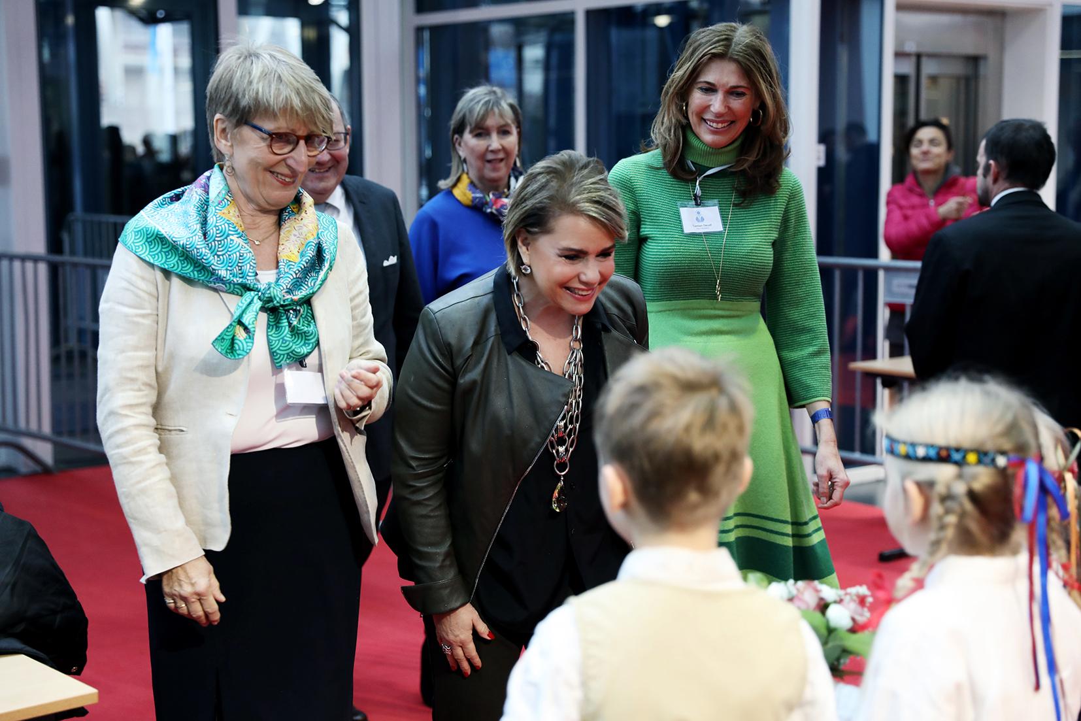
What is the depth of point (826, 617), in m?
1.69
